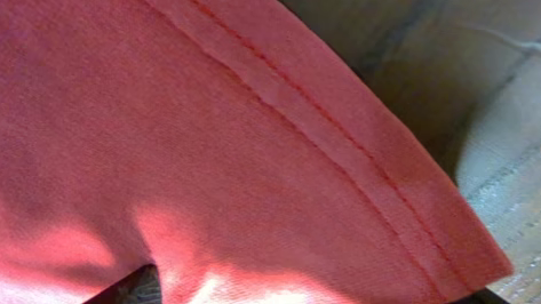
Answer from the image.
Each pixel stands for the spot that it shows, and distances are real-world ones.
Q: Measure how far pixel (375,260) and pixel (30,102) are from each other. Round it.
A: 8 cm
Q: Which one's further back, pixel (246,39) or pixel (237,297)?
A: pixel (237,297)
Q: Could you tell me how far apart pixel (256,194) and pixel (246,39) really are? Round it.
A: 3 cm
